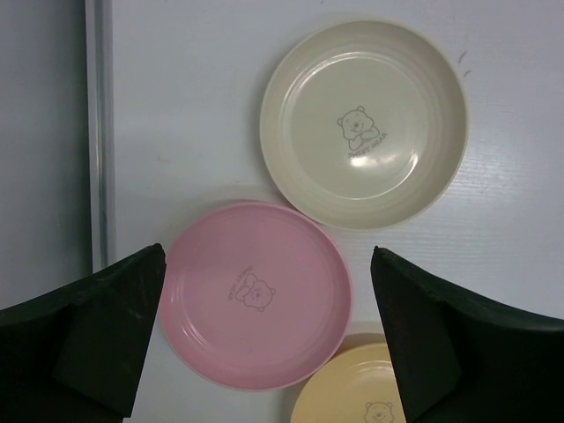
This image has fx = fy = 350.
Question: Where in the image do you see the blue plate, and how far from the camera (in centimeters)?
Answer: can't see any blue plate

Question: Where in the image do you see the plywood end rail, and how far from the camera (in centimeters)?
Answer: no plywood end rail visible

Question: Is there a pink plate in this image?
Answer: yes

